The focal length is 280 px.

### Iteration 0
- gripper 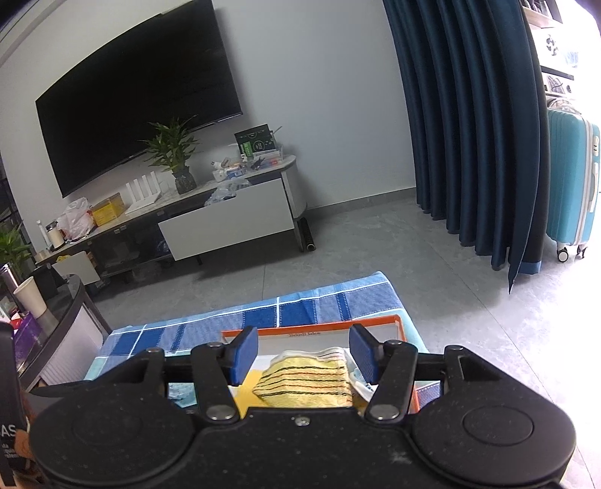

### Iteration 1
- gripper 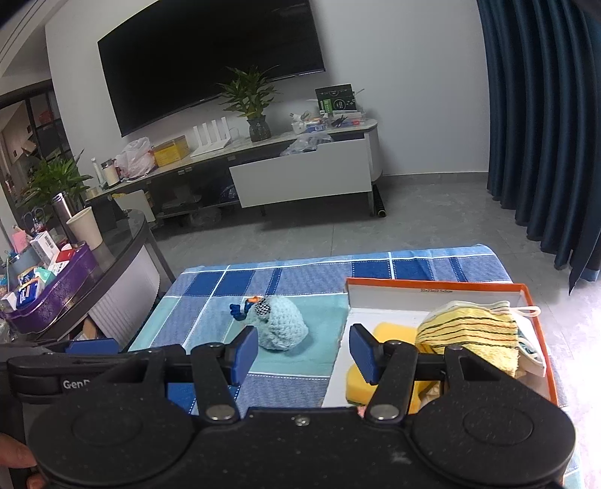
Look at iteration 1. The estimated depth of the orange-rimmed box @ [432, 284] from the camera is 295 millimeters.
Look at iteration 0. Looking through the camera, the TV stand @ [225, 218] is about 1135 millimeters away.
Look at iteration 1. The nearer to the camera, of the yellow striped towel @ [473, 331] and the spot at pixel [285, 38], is the yellow striped towel @ [473, 331].
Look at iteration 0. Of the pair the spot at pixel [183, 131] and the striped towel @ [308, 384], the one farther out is the spot at pixel [183, 131].
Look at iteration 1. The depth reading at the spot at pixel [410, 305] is 316 millimeters.
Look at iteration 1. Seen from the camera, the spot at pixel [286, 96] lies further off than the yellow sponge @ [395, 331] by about 1021 millimeters.
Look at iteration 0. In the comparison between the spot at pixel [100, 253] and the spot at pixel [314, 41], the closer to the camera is the spot at pixel [314, 41].
